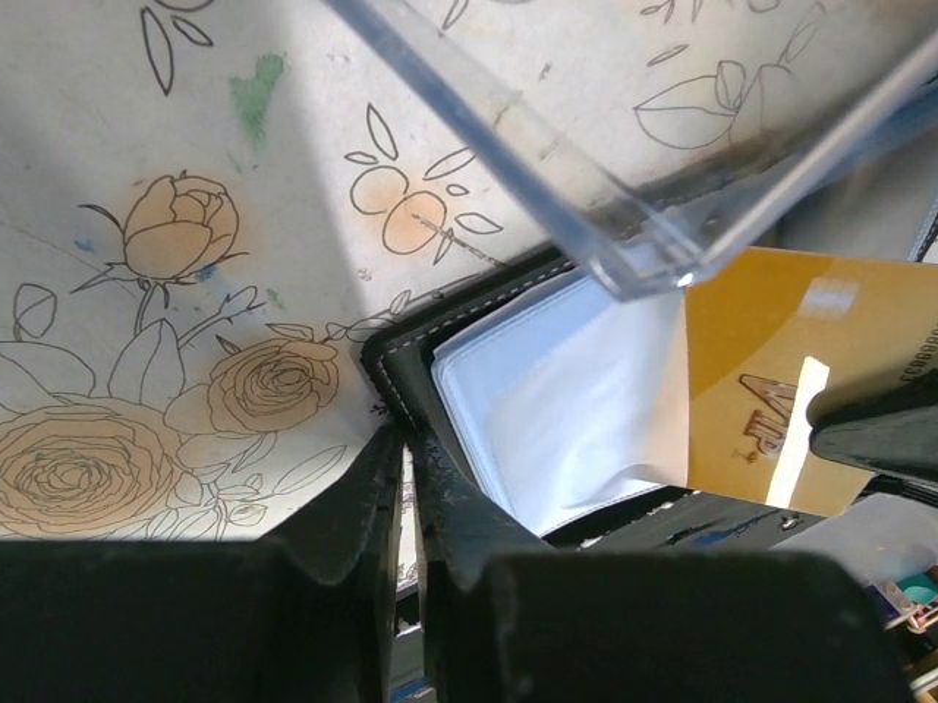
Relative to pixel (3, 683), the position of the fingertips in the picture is higher.
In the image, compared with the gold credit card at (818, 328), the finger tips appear lower.
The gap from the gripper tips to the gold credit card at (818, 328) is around 9.3 centimeters.
